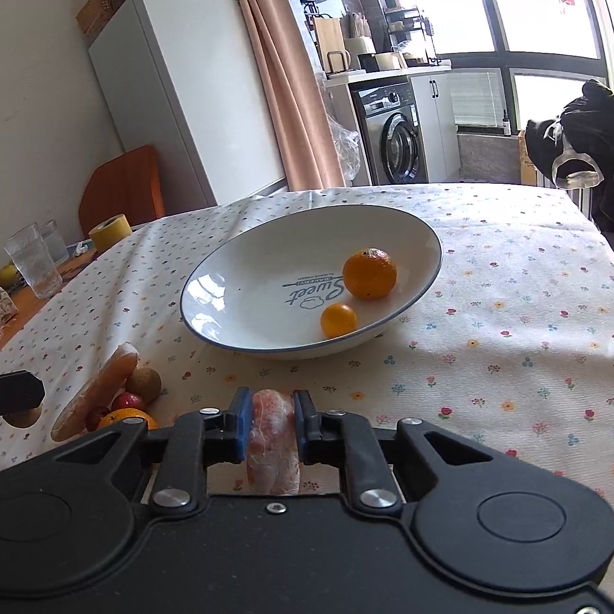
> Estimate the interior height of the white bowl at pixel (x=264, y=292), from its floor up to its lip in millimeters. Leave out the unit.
34
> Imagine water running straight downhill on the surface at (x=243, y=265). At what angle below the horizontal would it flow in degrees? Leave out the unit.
41
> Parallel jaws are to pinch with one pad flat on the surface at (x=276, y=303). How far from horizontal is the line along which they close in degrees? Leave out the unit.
88
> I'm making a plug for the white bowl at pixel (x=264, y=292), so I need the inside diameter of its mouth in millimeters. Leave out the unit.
196
